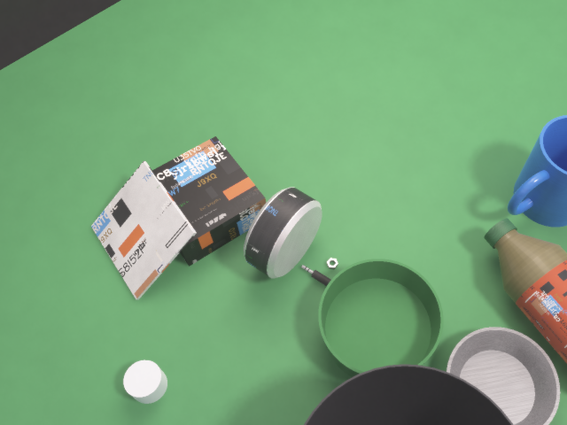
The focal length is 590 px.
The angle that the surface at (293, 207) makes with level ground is 13 deg.
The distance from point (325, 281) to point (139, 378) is 19 cm.
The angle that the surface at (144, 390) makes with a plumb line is 89 deg.
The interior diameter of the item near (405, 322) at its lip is 11 cm.
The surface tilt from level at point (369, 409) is 77 deg.
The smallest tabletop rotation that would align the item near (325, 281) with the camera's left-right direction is 36 deg.
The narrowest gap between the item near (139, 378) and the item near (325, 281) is 16 cm.
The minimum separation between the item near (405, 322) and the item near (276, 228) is 5 cm.
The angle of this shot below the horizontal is 59 deg.
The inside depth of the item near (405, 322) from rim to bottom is 3 cm.
